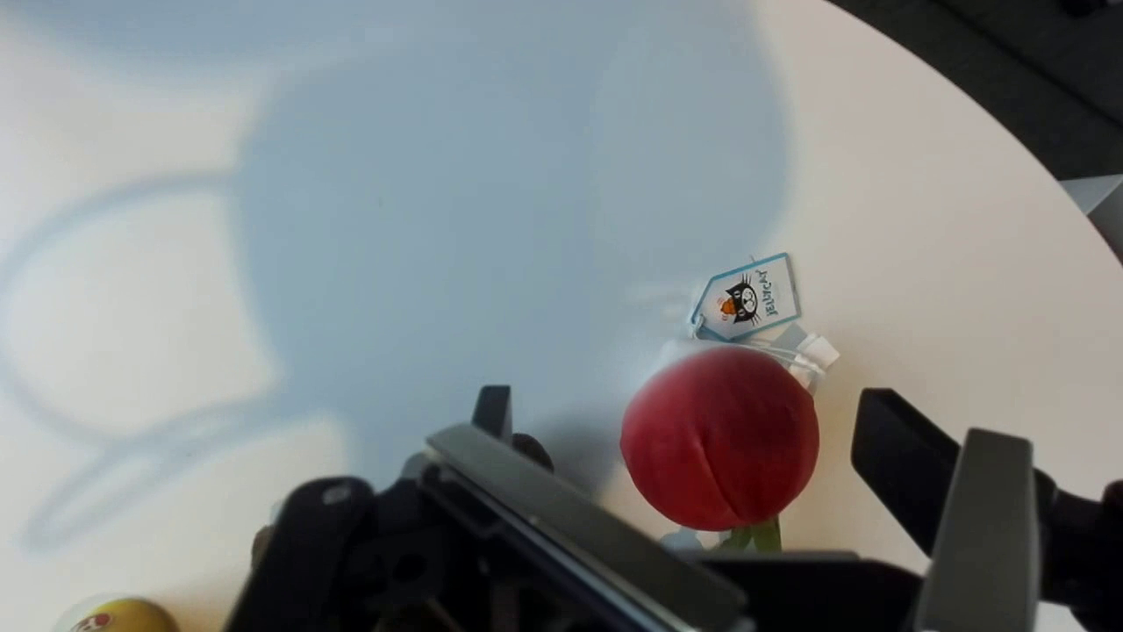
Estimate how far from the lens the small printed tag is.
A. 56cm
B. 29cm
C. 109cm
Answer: B
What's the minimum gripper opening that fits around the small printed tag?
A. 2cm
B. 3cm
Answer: B
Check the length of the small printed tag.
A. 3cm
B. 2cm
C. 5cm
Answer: C
